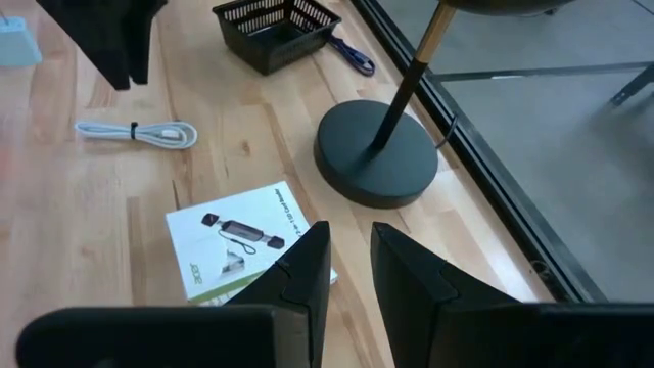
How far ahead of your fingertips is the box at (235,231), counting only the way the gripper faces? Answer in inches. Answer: 6.4
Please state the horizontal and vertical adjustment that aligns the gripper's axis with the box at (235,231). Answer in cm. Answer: 9.0 left, then 8.8 down
